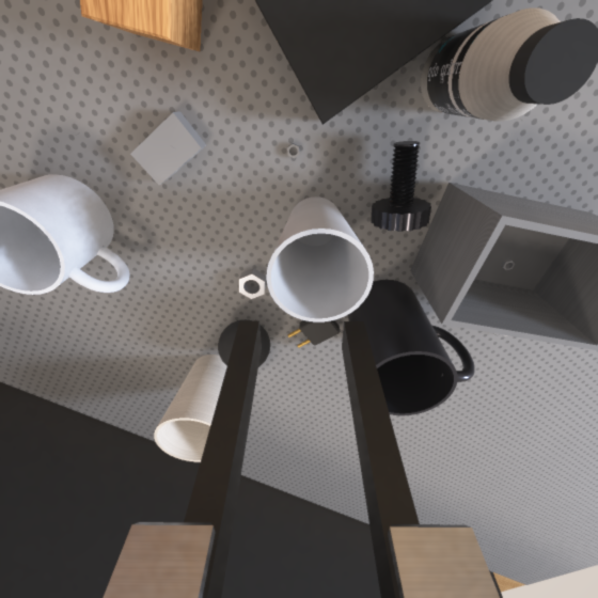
The bottle is located 6.3 inches from the end effector's fingertips.
Counting only the direction the gripper points, the plug is ahead of the jaw tips by 6.2 inches.
The camera sees the nut @ 292,155 at a depth of 10.4 inches.
Projected onto the approach axis, the distance from the fingertips to the cup @ 318,264 comes to 5.3 inches.
Measured against the claw, the cup @ 318,264 lies right.
